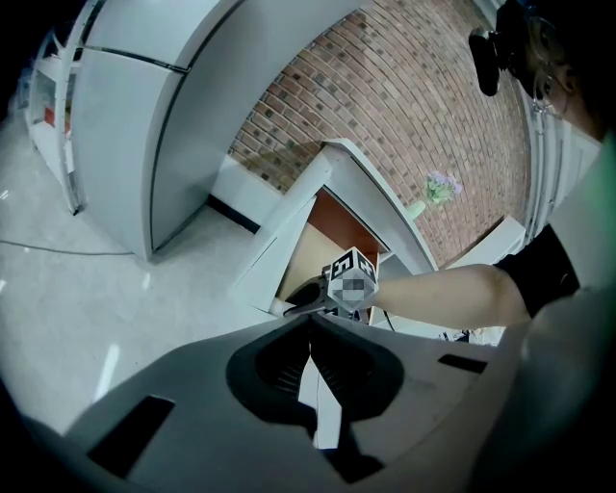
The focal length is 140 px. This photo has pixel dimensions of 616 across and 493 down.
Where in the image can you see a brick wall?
(403, 106)

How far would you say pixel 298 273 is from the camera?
38.2cm

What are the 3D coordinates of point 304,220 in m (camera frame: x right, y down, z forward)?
(-0.008, -0.050, 0.310)

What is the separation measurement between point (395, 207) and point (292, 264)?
0.950ft

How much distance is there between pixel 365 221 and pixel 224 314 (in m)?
0.732

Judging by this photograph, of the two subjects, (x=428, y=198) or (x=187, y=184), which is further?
(x=428, y=198)

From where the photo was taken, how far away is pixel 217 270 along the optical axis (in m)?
0.712

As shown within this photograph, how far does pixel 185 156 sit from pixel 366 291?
676 millimetres

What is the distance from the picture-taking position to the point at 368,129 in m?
0.656

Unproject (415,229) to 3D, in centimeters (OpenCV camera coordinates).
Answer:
(26.4, -3.5, 31.0)

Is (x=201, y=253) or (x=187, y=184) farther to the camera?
(x=201, y=253)

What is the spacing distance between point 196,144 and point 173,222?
15.67 inches

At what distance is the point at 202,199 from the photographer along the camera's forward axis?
78.2cm

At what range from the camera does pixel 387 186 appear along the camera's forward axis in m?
0.255

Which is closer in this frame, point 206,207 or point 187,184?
point 187,184

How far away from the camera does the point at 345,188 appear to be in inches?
12.45

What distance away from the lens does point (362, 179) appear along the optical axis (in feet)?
0.949

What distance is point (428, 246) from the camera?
120.5 cm
